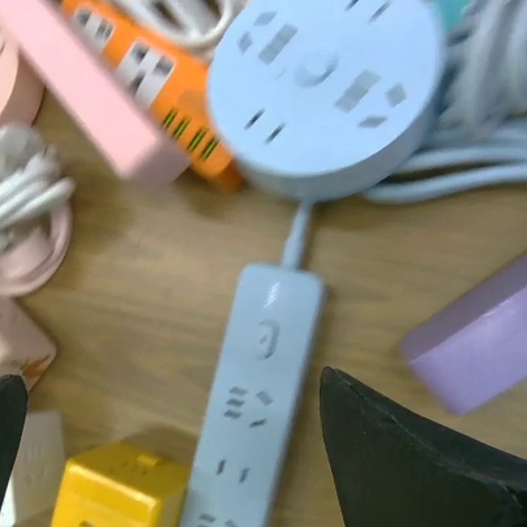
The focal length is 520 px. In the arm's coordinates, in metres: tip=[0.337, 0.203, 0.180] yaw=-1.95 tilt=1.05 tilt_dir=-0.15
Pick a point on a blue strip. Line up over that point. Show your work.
Blue strip: at (251, 423)
Where the gripper would land: (270, 383)
Offset right in the image: about -0.011 m
Offset up in the image: about -0.021 m
Image right, in the arm's axes = (cos(yaw), sin(yaw)) = (cos(-1.95), sin(-1.95)) = (-0.370, -0.929)
Image up, in the arm's axes = (-sin(yaw), cos(yaw)) = (0.929, -0.370)
Move = offset right * image right + offset up * image up = -0.011 * (-0.370, -0.929) + (-0.021) * (0.929, -0.370) = (-0.015, 0.018) m
Goal = tip + move = (0.337, 0.203) + (-0.015, 0.018) = (0.322, 0.221) m
Length of the move = sqrt((-0.015)^2 + 0.018^2) = 0.023 m
Lined up before the move (within 0.02 m)? 0.023 >= 0.02, so no
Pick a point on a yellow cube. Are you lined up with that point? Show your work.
Yellow cube: at (115, 523)
Where the gripper would land: (270, 383)
Offset right in the image: about -0.073 m
Offset up in the image: about -0.069 m
Image right, in the arm's axes = (cos(yaw), sin(yaw)) = (cos(-1.95), sin(-1.95)) = (-0.370, -0.929)
Image up, in the arm's axes = (-sin(yaw), cos(yaw)) = (0.929, -0.370)
Move = offset right * image right + offset up * image up = -0.073 * (-0.370, -0.929) + (-0.069) * (0.929, -0.370) = (-0.037, 0.093) m
Goal = tip + move = (0.337, 0.203) + (-0.037, 0.093) = (0.300, 0.296) m
Length of the move = sqrt((-0.037)^2 + 0.093^2) = 0.100 m
Lined up (within 0.02 m)? 0.100 >= 0.02, so no
